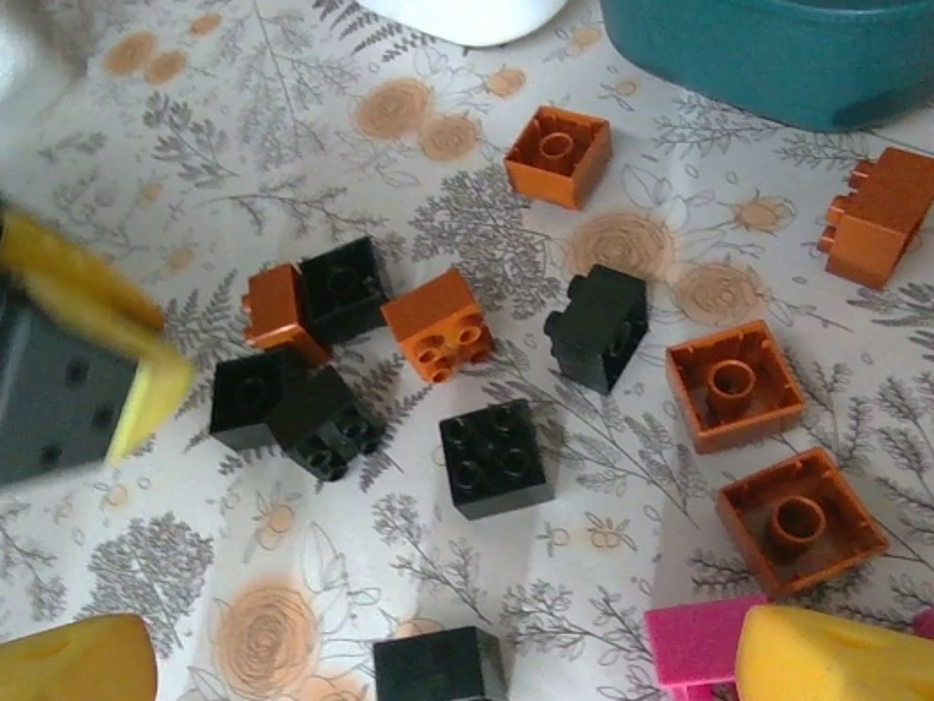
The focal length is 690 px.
(1) Identify whether the studs-up black lego located at [599, 331] is left or right of the gripper in the image.
Solution: right
(2) I need to center on the pink lego located at [692, 638]. Shift left or right?
Solution: right
(3) Based on this wrist cam shot, is the brown-orange lego located at [874, 223] left of where the TCP is now? Yes or no?
Solution: no
